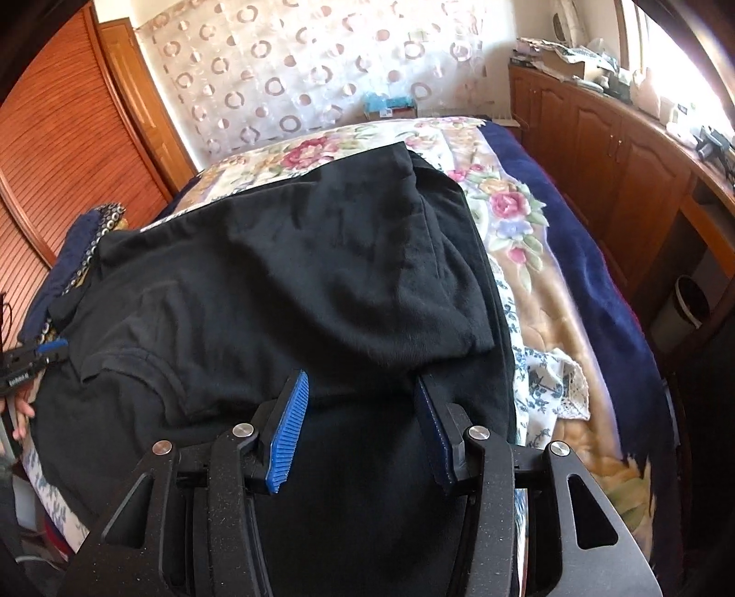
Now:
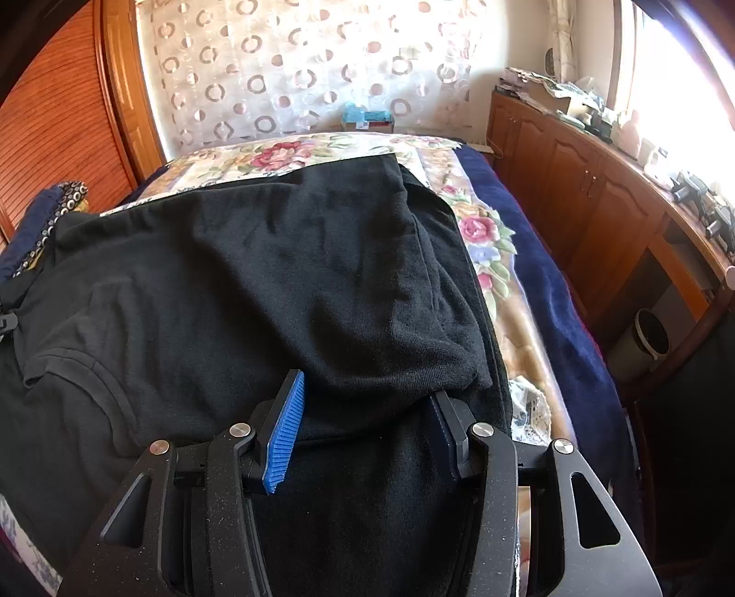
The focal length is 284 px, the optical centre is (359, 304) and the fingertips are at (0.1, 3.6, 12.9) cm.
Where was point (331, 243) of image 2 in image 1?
[348, 228]
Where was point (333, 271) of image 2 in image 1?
[350, 251]
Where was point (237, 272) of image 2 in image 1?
[267, 263]
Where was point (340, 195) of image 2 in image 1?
[355, 186]
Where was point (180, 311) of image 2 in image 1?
[221, 301]
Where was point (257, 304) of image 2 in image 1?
[283, 285]
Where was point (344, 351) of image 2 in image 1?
[357, 315]
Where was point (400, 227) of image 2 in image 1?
[409, 208]
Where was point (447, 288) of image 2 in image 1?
[451, 257]
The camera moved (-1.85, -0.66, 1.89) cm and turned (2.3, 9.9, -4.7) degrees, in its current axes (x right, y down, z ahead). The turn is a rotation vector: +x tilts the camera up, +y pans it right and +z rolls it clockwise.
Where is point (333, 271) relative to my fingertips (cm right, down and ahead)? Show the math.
In image 1: (350, 251)
Lens distortion: small
With the camera's turn undone = (350, 251) rotated by (-2.3, -9.9, 4.7) degrees = (304, 259)
Parallax in x = 304 - 333 = -29 px
Pixels from centre = 304 - 359 = -55 px
Depth = (focal length × move right - pixels from centre × move ahead) / parallax = (284 × (-1.85) - (-55) × 1.89) / (-29) = (-525.4 - (-103.95)) / (-29) = -421.45 / (-29) = 14.5 cm
Right of the camera = (x - centre x) × depth / focal length = (333 - 359) × 14.5 / 284 = -1.3 cm
Down from the camera = (y - centre y) × depth / focal length = (271 - 304) × 14.5 / 284 = -1.7 cm
From the fingertips = (right, down, depth) - fingertips = (-1.3, -1.7, 14.5) - (0.1, 3.6, 12.9) = (-1.4, -5.3, 1.6) cm
Between the fingers? no
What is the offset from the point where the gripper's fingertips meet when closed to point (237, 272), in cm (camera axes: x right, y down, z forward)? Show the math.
In image 1: (267, 263)
Lens distortion: too large to triangulate
Estimated depth ≈ 15.2 cm
Right of the camera ≈ -7.0 cm
Down from the camera ≈ -1.8 cm
From the fingertips = (right, down, depth) - fingertips = (-7.0, -1.8, 15.2) - (0.1, 3.6, 12.9) = (-7.1, -5.4, 2.3) cm
Between the fingers? no
